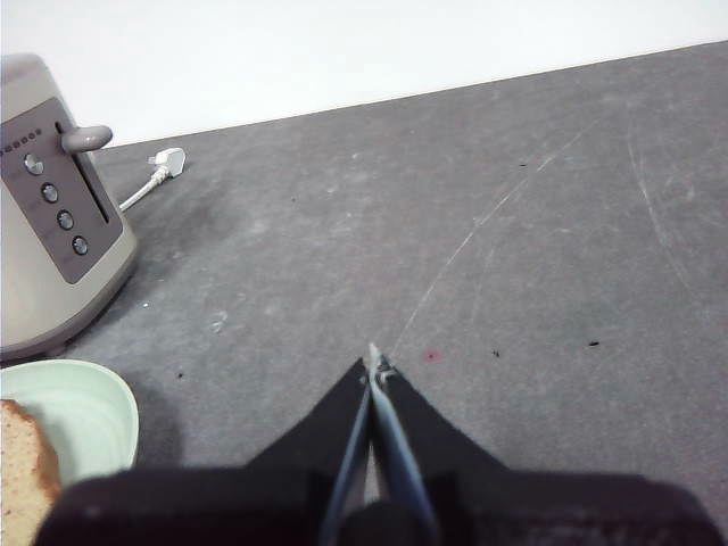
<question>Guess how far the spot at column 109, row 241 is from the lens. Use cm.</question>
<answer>Approximately 40.1 centimetres.</answer>
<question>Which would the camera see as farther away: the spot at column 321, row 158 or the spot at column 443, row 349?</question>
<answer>The spot at column 321, row 158.</answer>
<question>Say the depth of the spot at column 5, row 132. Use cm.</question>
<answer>Approximately 31.6 centimetres.</answer>
